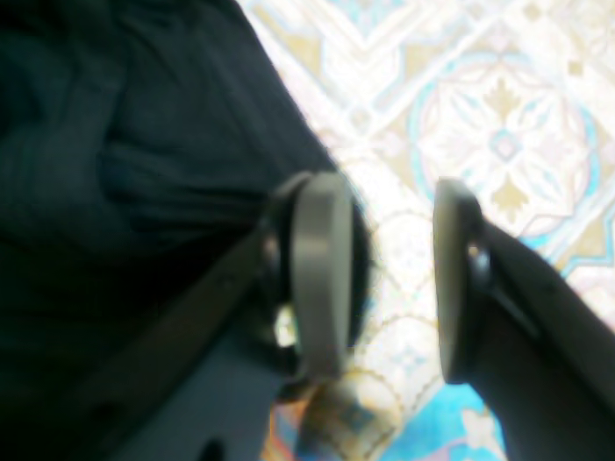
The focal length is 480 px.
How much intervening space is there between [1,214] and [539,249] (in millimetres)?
197

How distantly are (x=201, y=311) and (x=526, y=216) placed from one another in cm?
16.0

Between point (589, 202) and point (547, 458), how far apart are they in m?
0.163

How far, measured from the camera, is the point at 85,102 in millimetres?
183

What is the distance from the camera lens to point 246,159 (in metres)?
0.180

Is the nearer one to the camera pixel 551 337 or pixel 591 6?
pixel 551 337

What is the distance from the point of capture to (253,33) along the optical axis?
0.197 m

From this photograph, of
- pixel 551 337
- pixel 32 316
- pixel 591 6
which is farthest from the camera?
pixel 591 6

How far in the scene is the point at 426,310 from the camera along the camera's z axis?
0.186 meters

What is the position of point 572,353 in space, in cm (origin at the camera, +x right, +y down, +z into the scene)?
(3.6, 1.7, 6.0)

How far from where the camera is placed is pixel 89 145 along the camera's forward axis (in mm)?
178

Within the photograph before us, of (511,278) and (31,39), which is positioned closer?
(511,278)

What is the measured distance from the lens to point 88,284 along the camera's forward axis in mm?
174

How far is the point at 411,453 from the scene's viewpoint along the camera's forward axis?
176mm

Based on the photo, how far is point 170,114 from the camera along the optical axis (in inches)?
7.24

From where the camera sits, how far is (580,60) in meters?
0.209

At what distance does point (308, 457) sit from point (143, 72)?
0.153 m

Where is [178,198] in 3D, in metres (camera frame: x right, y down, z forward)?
(-0.044, -0.011, 0.177)

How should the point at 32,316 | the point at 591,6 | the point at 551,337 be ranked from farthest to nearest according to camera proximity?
the point at 591,6, the point at 32,316, the point at 551,337

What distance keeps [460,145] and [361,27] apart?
67mm

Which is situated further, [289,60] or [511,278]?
[289,60]

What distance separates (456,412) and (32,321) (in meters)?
0.152

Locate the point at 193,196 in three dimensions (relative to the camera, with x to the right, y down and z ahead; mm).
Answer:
(-39, -12, 178)
